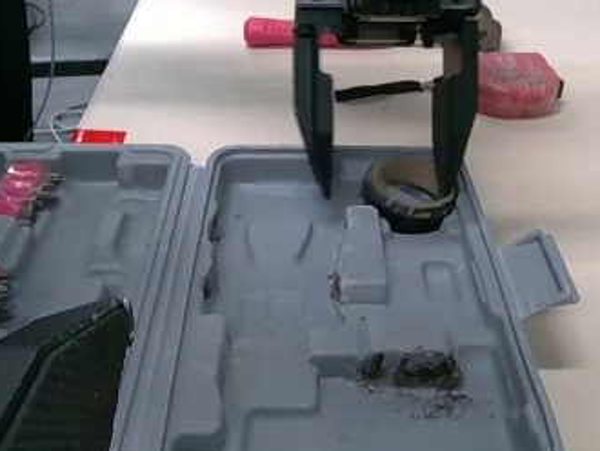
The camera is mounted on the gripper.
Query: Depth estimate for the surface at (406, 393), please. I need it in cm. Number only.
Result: 23.6
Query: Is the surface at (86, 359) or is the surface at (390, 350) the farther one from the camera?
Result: surface at (390, 350)
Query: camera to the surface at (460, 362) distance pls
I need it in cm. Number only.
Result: 24.2
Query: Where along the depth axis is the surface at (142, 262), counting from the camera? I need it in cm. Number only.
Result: 28.1
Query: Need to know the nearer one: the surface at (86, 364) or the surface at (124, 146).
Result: surface at (86, 364)
